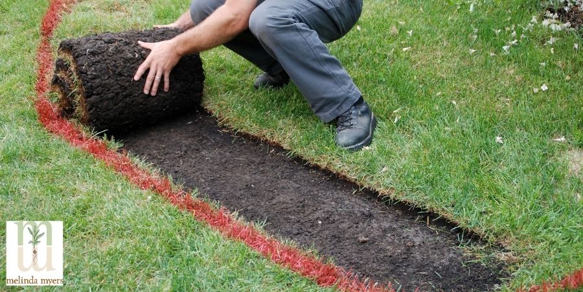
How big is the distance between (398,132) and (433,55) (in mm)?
1224

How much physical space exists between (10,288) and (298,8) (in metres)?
2.14

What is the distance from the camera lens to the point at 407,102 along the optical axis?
3.83m

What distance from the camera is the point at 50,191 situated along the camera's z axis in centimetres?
289

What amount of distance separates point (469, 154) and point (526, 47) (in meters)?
1.67

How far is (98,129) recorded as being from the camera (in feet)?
11.6

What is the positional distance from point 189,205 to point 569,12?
3.86 meters

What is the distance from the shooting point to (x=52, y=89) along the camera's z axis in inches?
147

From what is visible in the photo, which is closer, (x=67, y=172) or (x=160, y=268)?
(x=160, y=268)

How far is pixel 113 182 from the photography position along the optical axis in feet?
9.92

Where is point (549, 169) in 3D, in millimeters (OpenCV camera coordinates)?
(1441, 132, 3057)

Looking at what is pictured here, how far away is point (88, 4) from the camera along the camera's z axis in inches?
215

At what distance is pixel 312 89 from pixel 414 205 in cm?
95

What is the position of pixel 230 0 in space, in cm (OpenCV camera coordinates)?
(-36, -87, 329)

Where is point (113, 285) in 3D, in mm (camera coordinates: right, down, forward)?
(-755, 590, 2324)

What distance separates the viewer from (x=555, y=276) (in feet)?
7.98

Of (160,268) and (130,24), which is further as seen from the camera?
(130,24)

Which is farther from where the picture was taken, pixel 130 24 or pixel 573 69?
pixel 130 24

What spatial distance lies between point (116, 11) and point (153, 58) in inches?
85.7

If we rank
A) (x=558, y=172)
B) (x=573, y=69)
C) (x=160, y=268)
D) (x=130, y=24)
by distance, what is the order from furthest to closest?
(x=130, y=24)
(x=573, y=69)
(x=558, y=172)
(x=160, y=268)

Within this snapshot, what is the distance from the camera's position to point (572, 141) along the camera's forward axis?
3.31m

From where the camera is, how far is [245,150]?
357 cm

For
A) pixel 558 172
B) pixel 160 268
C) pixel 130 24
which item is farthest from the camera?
pixel 130 24
